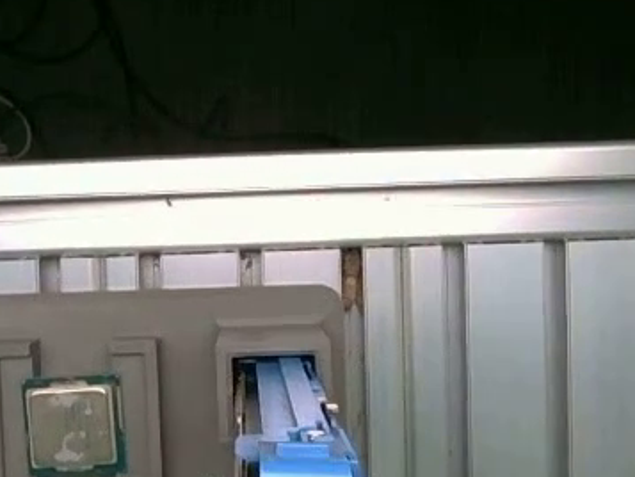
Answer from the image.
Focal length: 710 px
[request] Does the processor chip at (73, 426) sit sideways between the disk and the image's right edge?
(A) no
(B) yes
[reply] A
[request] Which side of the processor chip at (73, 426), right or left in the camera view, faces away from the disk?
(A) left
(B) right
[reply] A
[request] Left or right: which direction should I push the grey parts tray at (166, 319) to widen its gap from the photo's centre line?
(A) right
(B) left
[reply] B
